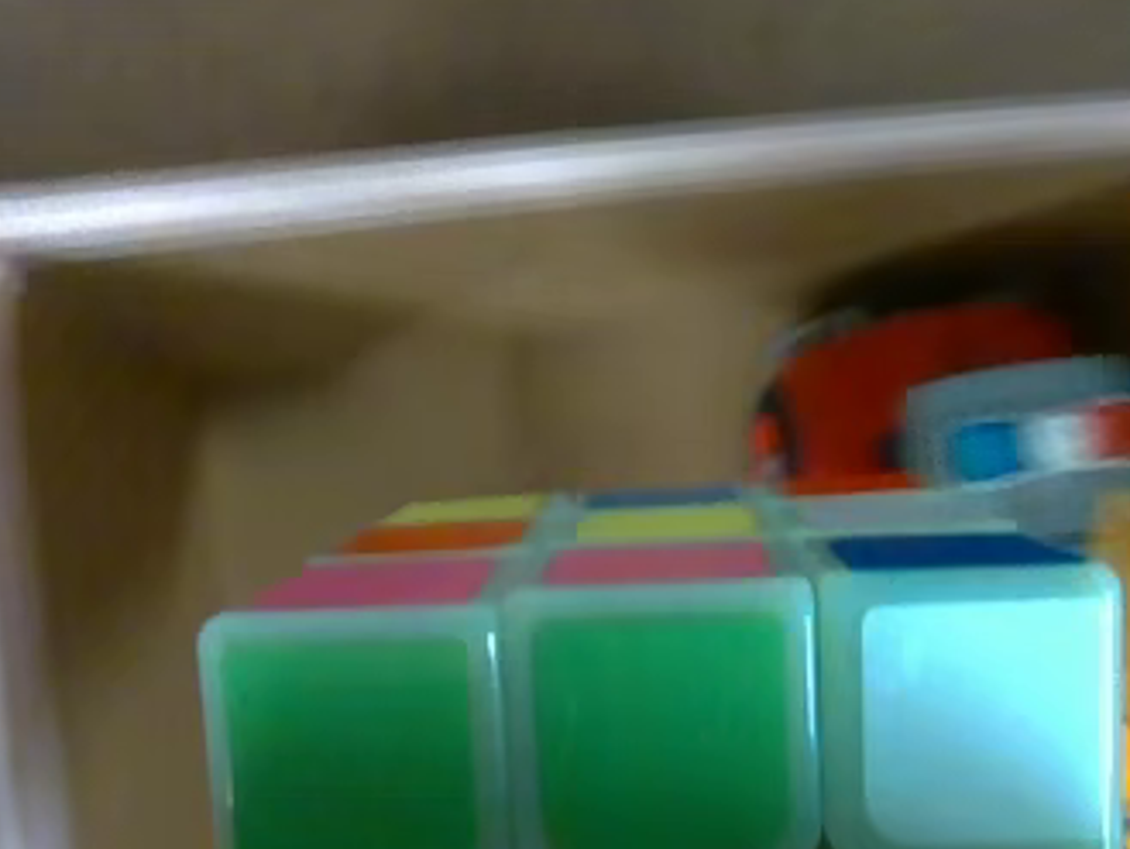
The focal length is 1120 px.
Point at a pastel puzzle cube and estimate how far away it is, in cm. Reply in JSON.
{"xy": [966, 616], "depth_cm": 6.6}
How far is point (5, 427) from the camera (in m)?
0.140
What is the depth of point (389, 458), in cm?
23.9
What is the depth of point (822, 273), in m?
0.212
